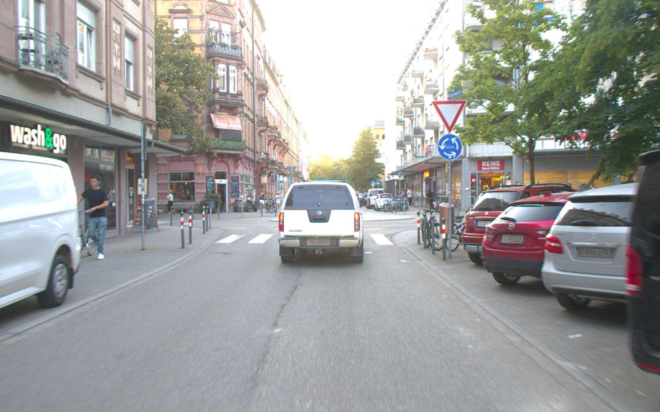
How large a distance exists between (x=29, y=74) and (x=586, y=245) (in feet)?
44.5

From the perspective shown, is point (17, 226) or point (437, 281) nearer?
point (17, 226)

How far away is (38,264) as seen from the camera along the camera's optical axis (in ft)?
26.1

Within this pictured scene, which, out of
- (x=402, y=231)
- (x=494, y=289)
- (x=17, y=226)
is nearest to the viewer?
(x=17, y=226)

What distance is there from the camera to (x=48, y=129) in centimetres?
1575

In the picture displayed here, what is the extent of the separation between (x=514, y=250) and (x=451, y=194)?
4188cm

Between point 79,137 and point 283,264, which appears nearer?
point 283,264

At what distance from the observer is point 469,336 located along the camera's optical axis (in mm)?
6883

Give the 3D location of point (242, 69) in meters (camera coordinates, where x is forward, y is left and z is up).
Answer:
(52.67, 7.22, 10.69)

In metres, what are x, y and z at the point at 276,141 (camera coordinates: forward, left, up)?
(79.87, 6.74, 7.68)

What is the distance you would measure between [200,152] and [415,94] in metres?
21.0

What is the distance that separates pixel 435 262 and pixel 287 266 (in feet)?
10.7

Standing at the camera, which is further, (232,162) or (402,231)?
(232,162)

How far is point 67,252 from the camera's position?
30.1ft

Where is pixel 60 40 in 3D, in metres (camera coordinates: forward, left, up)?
(17.93, 7.48, 4.38)

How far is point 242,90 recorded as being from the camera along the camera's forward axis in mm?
52869

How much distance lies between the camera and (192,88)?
48364 millimetres

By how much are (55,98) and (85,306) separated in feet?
35.0

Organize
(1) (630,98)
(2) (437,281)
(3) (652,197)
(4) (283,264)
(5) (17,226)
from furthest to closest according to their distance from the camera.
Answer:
(1) (630,98)
(4) (283,264)
(2) (437,281)
(5) (17,226)
(3) (652,197)

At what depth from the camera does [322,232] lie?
13.3m

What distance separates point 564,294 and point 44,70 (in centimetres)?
1498

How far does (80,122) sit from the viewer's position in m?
16.2

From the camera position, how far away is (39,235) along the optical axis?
789cm
